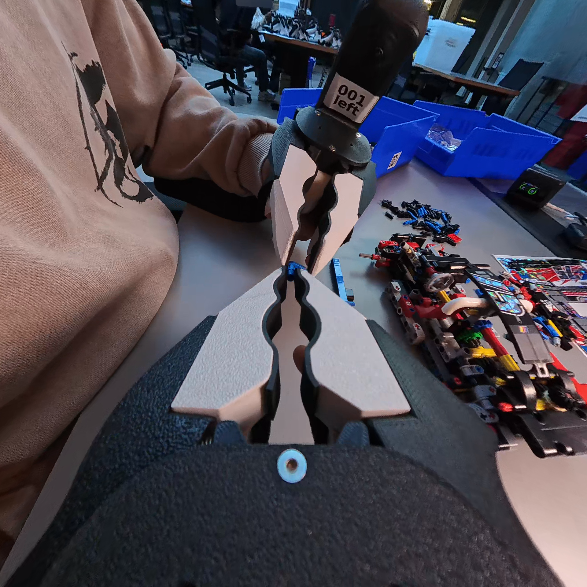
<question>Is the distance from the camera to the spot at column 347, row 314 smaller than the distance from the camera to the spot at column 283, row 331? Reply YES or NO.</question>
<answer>YES</answer>
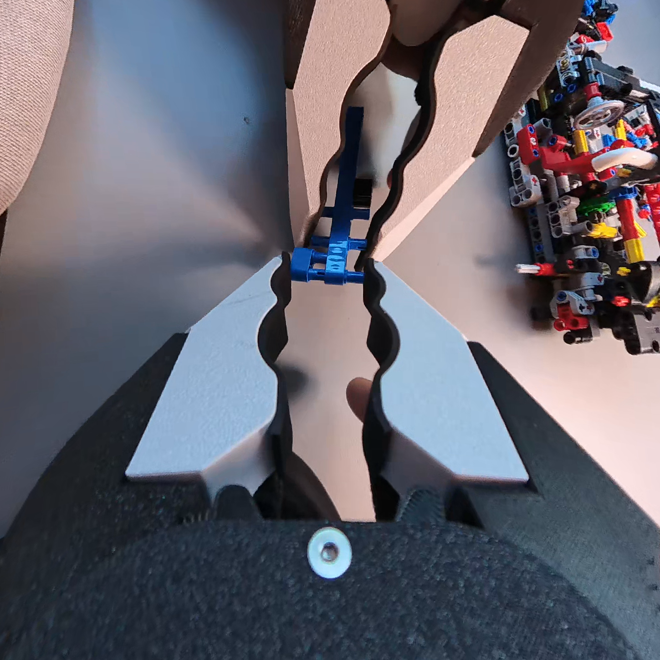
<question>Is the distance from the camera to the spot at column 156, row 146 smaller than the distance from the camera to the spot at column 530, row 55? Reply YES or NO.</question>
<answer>NO</answer>
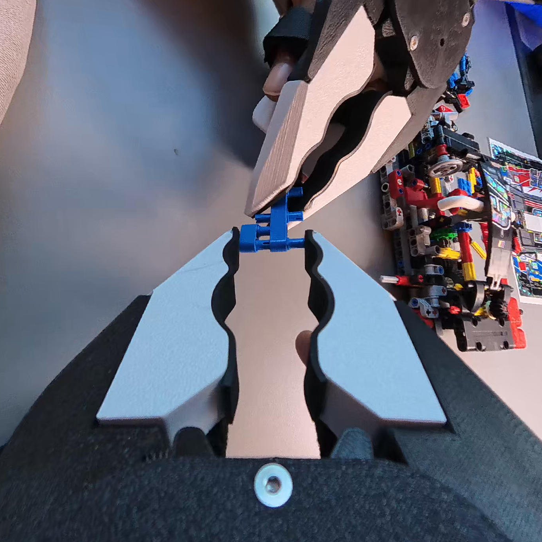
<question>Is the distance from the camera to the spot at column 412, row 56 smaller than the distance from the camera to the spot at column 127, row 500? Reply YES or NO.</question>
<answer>NO</answer>
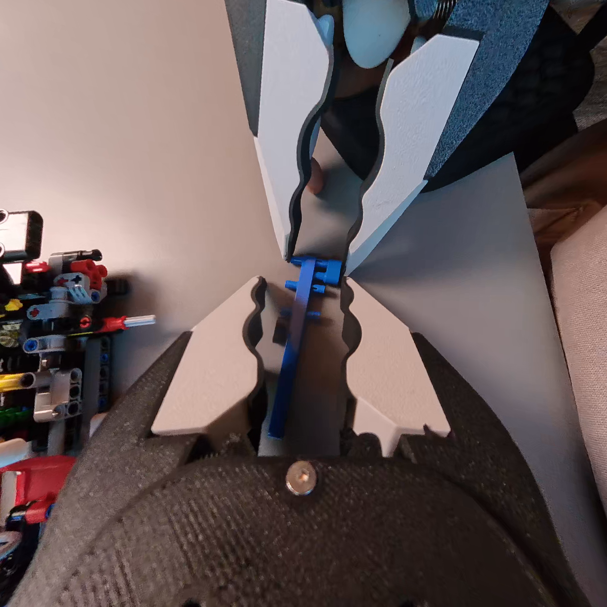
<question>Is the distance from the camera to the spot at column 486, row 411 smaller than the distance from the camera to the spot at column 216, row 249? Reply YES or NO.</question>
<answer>YES</answer>
